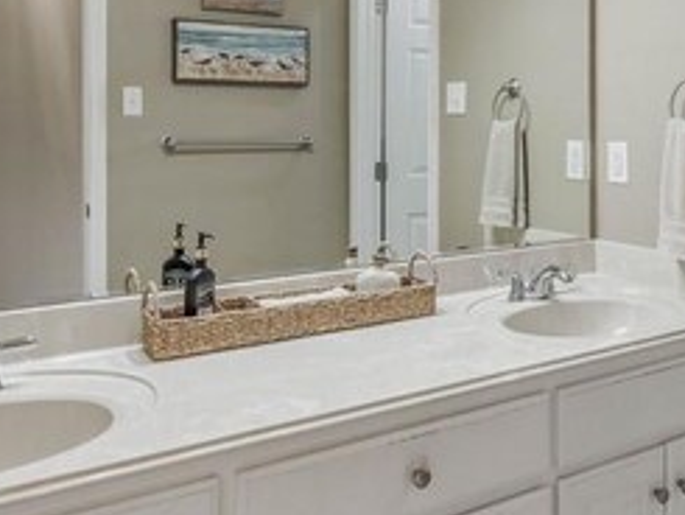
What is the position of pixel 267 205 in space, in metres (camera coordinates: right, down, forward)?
(-0.16, -0.13, 1.82)

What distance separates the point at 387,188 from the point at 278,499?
0.93 m

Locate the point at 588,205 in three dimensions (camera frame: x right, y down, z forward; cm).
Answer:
(74, -16, 222)

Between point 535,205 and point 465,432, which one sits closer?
point 465,432

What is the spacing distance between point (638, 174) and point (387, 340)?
3.02 ft

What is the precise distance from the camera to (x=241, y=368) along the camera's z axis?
1508 millimetres

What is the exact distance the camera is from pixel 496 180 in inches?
84.6

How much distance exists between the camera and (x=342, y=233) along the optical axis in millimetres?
1916

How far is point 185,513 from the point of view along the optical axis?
1.18 meters

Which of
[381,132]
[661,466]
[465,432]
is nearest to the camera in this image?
[465,432]

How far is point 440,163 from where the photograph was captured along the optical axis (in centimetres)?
205

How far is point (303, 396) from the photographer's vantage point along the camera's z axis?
1333 millimetres

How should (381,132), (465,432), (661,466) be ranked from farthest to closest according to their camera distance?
1. (381,132)
2. (661,466)
3. (465,432)

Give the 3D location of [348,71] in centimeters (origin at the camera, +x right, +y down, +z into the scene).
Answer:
(2, -47, 189)

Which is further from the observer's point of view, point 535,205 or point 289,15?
point 535,205

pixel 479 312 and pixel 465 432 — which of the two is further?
pixel 479 312

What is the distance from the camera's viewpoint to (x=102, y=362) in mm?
1571

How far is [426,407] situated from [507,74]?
114 centimetres

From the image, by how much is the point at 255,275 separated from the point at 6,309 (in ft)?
1.63

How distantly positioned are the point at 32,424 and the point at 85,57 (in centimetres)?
74

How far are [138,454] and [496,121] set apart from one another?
4.51 feet

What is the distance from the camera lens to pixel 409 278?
193 centimetres

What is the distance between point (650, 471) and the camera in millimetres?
1635
